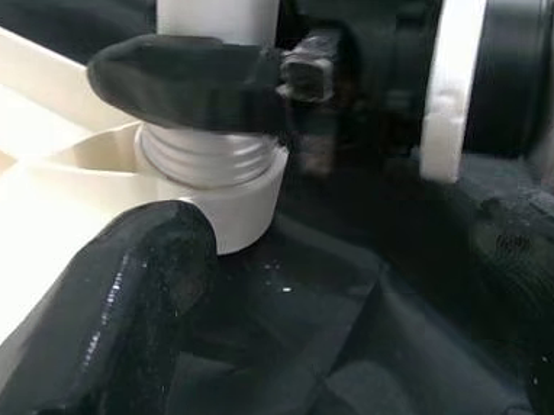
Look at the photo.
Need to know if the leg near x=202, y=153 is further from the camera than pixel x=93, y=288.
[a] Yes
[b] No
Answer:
a
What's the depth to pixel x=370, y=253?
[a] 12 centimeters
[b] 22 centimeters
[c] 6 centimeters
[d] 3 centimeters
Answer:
b
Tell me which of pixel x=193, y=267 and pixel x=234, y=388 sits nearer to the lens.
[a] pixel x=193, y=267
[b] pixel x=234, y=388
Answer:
a
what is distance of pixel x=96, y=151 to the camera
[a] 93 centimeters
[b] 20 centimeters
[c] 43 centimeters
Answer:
b
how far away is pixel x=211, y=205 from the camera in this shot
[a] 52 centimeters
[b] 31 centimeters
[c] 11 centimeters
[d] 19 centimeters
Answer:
d
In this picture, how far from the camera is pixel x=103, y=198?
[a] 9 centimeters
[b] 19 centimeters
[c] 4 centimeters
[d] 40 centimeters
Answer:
b
